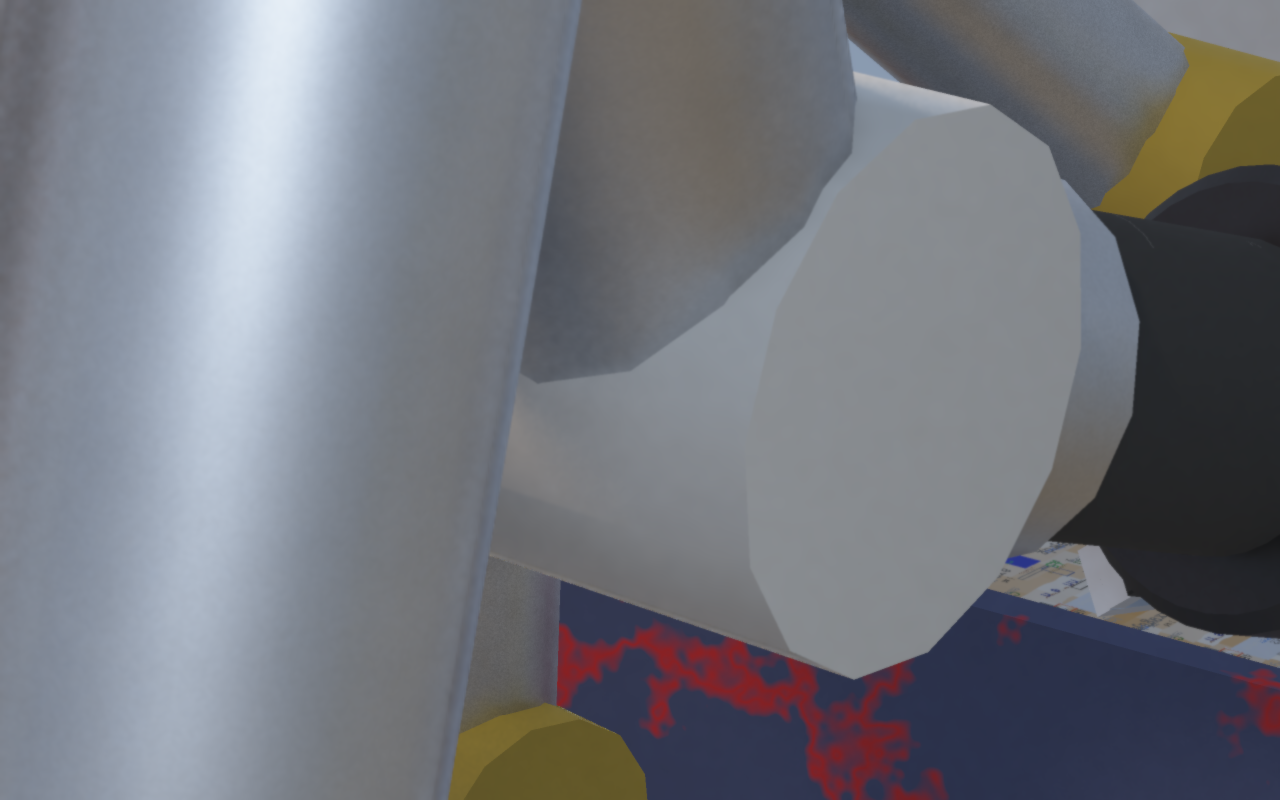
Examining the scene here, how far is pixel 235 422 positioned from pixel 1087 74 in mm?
602

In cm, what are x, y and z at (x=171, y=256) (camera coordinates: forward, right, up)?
(46.2, -5.0, 1.5)

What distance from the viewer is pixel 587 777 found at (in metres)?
1.037

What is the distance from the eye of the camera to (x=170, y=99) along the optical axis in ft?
1.510

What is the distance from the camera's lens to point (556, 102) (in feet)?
1.601

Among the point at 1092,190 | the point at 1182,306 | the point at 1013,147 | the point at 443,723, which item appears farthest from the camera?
the point at 1092,190

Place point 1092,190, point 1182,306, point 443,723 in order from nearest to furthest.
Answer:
point 443,723
point 1182,306
point 1092,190

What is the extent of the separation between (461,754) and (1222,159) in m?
0.233

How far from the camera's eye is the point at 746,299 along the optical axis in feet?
1.959

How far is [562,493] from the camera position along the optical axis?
623 mm

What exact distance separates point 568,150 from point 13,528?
119 millimetres

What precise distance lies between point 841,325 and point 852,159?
2.3 cm

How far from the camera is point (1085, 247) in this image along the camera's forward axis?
67.8 centimetres

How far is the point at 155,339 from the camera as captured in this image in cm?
46.4

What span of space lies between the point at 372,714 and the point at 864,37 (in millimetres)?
573

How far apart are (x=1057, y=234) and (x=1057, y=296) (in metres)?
0.010

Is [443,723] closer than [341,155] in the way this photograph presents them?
No

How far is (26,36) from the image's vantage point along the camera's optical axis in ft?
1.545

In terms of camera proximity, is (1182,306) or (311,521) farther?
(1182,306)

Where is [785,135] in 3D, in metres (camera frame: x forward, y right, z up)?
(0.581, 0.019, 0.035)

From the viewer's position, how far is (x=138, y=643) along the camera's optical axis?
1.540 ft

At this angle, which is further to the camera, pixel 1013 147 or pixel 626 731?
pixel 626 731

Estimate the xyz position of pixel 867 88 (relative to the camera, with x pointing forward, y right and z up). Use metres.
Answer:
(0.628, 0.033, 0.045)
